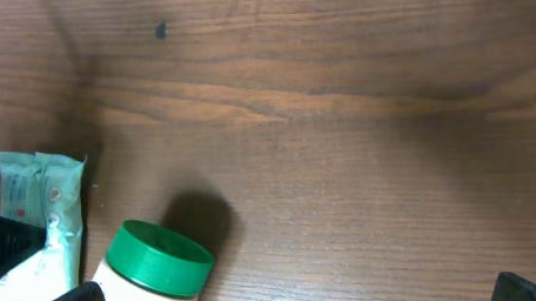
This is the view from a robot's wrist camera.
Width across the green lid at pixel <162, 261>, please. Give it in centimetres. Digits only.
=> 6.3
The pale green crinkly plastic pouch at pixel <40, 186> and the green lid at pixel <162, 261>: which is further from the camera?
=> pale green crinkly plastic pouch
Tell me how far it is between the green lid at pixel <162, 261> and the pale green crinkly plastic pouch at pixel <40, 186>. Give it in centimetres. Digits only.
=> 14.1
